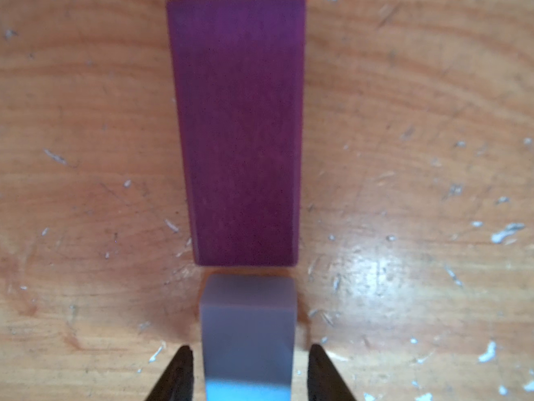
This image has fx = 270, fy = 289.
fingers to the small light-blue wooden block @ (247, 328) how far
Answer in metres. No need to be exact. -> Something like 0.02 m.
